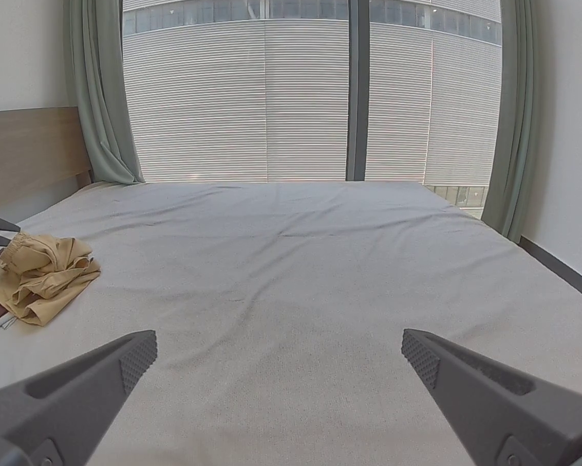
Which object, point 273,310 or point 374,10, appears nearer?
point 273,310

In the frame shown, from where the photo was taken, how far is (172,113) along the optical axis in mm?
1352

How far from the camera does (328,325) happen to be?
1.571 ft

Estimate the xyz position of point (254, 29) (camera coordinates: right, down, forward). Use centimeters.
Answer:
(-19.4, -111.5, 120.4)

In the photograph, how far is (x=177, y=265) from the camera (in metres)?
0.650

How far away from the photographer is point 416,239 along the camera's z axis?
791 mm

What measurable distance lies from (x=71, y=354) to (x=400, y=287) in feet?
2.199

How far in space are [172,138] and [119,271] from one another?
1.064 meters

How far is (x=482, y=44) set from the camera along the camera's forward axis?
1.161 meters

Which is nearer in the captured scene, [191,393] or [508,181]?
[191,393]

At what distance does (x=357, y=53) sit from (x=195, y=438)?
62.01 inches

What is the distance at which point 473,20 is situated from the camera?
3.624 feet

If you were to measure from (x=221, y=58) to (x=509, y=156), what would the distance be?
1.787 m

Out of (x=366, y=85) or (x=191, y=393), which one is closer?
(x=191, y=393)

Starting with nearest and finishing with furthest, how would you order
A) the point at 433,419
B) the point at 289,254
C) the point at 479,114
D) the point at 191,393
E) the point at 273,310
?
the point at 433,419 < the point at 191,393 < the point at 273,310 < the point at 289,254 < the point at 479,114

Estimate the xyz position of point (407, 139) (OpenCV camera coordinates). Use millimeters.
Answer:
(681, -523, 1410)

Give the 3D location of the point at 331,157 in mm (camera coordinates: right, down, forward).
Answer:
(246, -446, 1544)

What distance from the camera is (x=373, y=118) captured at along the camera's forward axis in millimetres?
1355

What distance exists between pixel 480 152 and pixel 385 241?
1239 mm

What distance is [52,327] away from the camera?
40.7 centimetres

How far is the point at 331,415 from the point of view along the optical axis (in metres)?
0.322

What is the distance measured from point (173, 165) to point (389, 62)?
1380 mm

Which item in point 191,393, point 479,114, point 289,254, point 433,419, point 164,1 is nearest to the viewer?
point 433,419
